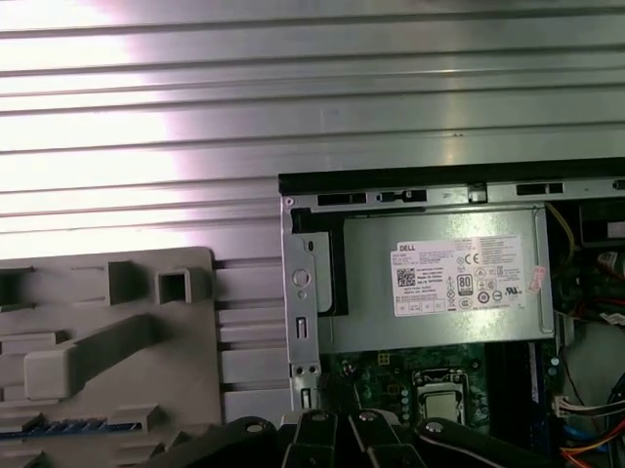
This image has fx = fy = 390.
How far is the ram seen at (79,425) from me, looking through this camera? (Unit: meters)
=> approximately 0.348 m
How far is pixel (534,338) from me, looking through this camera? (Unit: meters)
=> approximately 0.223 m
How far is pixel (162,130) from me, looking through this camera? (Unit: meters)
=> approximately 0.379 m
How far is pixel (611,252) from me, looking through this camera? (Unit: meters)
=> approximately 0.308 m
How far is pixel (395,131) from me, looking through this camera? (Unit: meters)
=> approximately 0.385 m
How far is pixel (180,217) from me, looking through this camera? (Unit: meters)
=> approximately 0.377 m
